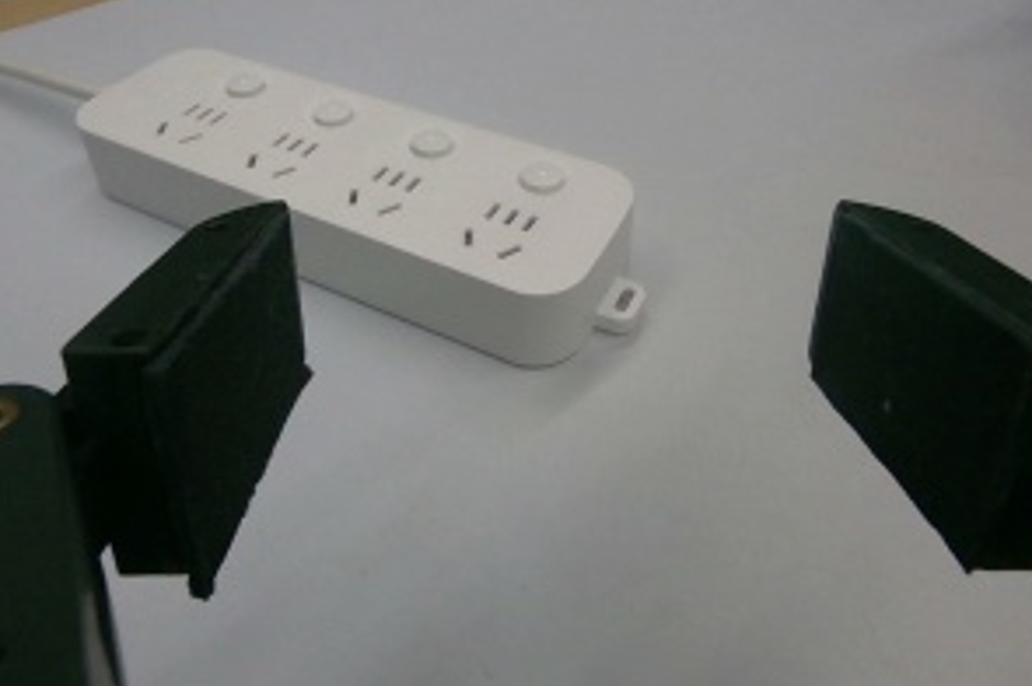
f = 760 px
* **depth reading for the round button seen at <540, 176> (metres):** 0.25
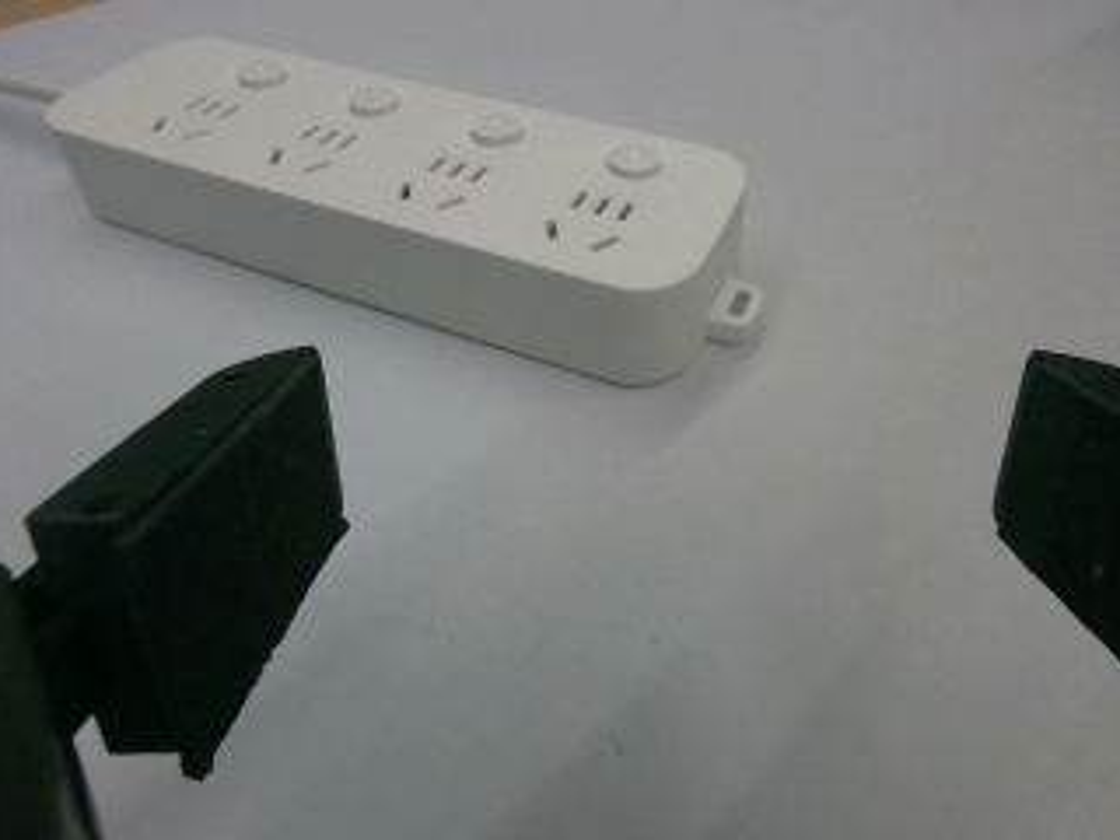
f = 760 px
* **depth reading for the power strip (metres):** 0.19
